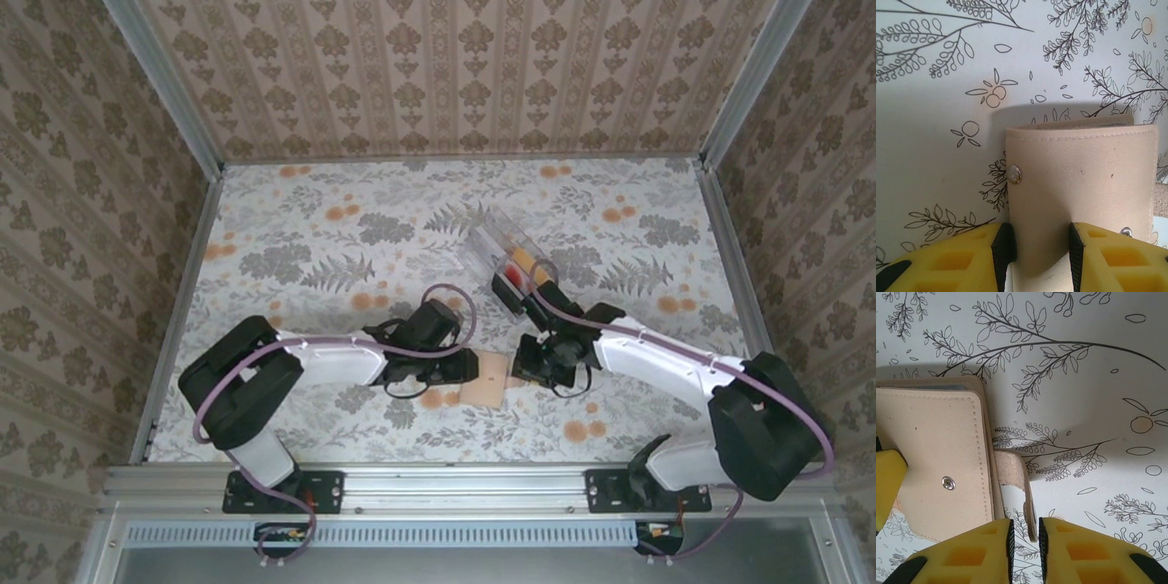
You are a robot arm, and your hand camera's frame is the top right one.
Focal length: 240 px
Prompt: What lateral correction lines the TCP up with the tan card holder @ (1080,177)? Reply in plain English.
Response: The sideways correction needed to align the end effector with the tan card holder @ (1080,177) is 0.6 inches right.

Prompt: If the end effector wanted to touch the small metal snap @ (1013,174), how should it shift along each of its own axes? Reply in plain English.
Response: Using the gripper's own axes, the move from the fingertips to the small metal snap @ (1013,174) is 0.3 inches left, 1.0 inches up and 0.1 inches forward.

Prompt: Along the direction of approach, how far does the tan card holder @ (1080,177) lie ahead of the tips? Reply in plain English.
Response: Along where the gripper points, the separation between its tips and the tan card holder @ (1080,177) is 0.2 inches.

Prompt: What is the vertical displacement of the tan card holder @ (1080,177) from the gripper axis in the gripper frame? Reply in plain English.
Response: In the end effector frame, the vertical misalignment between the approach axis and the tan card holder @ (1080,177) is 0.9 inches up.

